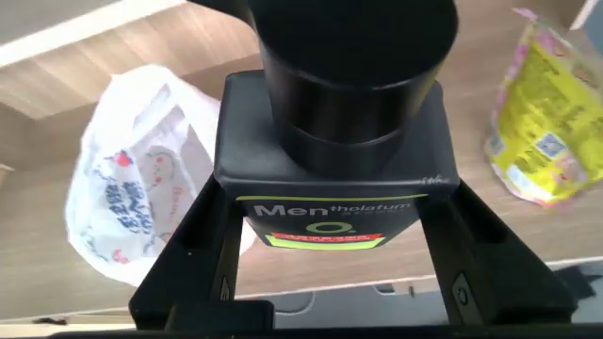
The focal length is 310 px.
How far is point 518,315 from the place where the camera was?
6.5 cm

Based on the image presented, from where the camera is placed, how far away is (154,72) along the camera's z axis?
0.45 m

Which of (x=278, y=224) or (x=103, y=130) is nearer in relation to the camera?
(x=278, y=224)

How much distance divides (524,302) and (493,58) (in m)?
0.52

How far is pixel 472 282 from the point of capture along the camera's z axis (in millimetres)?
76

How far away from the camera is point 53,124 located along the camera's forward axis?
72.7 centimetres

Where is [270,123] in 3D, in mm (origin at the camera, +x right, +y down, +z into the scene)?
(-7, -12, 84)

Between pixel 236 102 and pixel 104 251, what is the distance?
0.42 m

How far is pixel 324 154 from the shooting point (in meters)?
0.07

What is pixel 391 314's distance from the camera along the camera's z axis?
0.95m

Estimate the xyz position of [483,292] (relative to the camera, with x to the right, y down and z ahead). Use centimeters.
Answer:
(4.4, 2.9, 7.1)

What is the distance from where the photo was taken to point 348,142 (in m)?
0.06

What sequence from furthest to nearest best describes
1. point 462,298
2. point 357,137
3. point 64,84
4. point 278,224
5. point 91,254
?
1. point 64,84
2. point 91,254
3. point 278,224
4. point 462,298
5. point 357,137

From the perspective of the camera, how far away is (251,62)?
1.962 ft

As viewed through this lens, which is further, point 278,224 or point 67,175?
point 67,175

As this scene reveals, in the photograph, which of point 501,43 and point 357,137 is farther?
point 501,43

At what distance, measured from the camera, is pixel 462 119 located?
44.8 cm

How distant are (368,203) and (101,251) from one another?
17.20 inches

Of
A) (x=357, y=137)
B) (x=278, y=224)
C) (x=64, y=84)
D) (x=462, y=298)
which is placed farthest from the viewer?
(x=64, y=84)

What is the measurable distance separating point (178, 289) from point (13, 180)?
0.87 meters

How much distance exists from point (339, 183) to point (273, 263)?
39.2 centimetres

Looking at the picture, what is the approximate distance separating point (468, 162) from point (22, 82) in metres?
0.84

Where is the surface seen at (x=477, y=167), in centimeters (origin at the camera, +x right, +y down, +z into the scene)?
(24.8, -0.2, 41.7)
